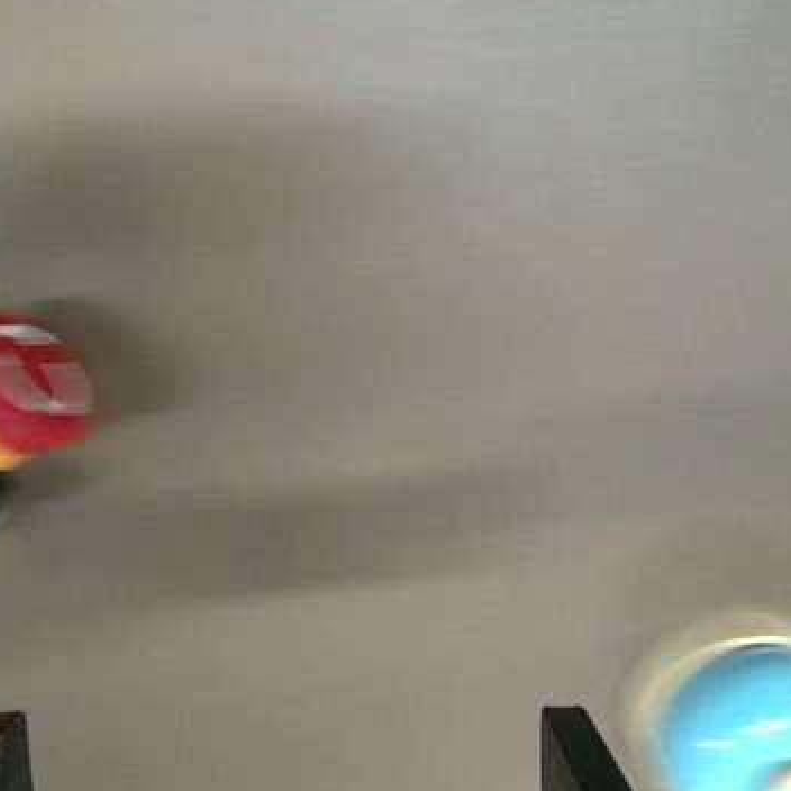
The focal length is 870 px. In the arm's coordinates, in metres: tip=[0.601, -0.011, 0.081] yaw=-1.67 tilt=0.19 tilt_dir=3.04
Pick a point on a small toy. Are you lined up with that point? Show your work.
Small toy: pixel (753, 724)
Where the gripper would land: (300, 527)
Offset right in the image ~ 0.123 m
Offset up in the image ~ -0.049 m
Image right, in the arm's axes = (cos(yaw), sin(yaw)) = (cos(-1.67), sin(-1.67)) = (-0.099, -0.995)
Image up, in the arm's axes = (-sin(yaw), cos(yaw)) = (0.995, -0.099)
Move = offset right * image right + offset up * image up = 0.123 * (-0.099, -0.995) + (-0.049) * (0.995, -0.099) = (-0.061, -0.118) m
Target = tip + move = (0.601, -0.011) + (-0.061, -0.118) = (0.540, -0.129) m
Distance to move = sqrt((-0.061)**2 + (-0.118)**2) = 0.133 m
Lined up (within 0.02 m)? 0.133 >= 0.02, so no
